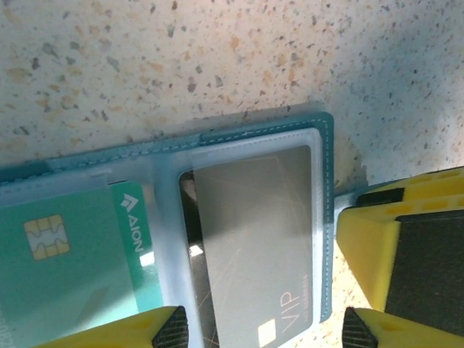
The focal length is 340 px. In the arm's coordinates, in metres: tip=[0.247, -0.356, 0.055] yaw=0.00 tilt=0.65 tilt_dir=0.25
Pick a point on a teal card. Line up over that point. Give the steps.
Teal card: at (61, 271)
Going straight down, the gripper lands at: (208, 273)
Gap right in the image ≈ -0.044 m
Gap up in the image ≈ 0.015 m
Image right, in the arm's axes = (cos(yaw), sin(yaw)) = (cos(0.00), sin(0.00)) = (1.000, 0.000)
Image up, in the arm's axes = (-sin(yaw), cos(yaw)) = (0.000, 1.000)
Move = gap right × image right + gap up × image up = -0.044 × (1.000, 0.000) + 0.015 × (0.000, 1.000) = (-0.044, 0.015) m
New position = tip + move = (0.247, -0.356) + (-0.044, 0.015) = (0.203, -0.341) m
Distance to move = √((-0.044)² + 0.015²) = 0.046 m
Lined up before the move (within 0.02 m)? 0.046 ≥ 0.02, so no
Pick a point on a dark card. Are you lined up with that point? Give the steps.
Dark card: at (244, 210)
Going straight down, the gripper lands at: (208, 273)
Gap right in the image ≈ 0.015 m
Gap up in the image ≈ 0.020 m
Image right, in the arm's axes = (cos(yaw), sin(yaw)) = (cos(0.00), sin(0.00)) = (1.000, 0.000)
Image up, in the arm's axes = (-sin(yaw), cos(yaw)) = (0.000, 1.000)
Move = gap right × image right + gap up × image up = 0.015 × (1.000, 0.000) + 0.020 × (0.000, 1.000) = (0.015, 0.020) m
New position = tip + move = (0.247, -0.356) + (0.015, 0.020) = (0.262, -0.336) m
Distance to move = √(0.015² + 0.020²) = 0.025 m
Lined up (within 0.02 m)? 0.025 ≥ 0.02, so no
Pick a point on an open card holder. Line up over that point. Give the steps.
Open card holder: at (325, 219)
Going straight down, the gripper lands at: (208, 273)
Gap right in the image ≈ 0.059 m
Gap up in the image ≈ 0.006 m
Image right, in the arm's axes = (cos(yaw), sin(yaw)) = (cos(0.00), sin(0.00)) = (1.000, 0.000)
Image up, in the arm's axes = (-sin(yaw), cos(yaw)) = (0.000, 1.000)
Move = gap right × image right + gap up × image up = 0.059 × (1.000, 0.000) + 0.006 × (0.000, 1.000) = (0.059, 0.006) m
New position = tip + move = (0.247, -0.356) + (0.059, 0.006) = (0.306, -0.350) m
Distance to move = √(0.059² + 0.006²) = 0.059 m
Lined up before the move (within 0.02 m)? 0.059 ≥ 0.02, so no
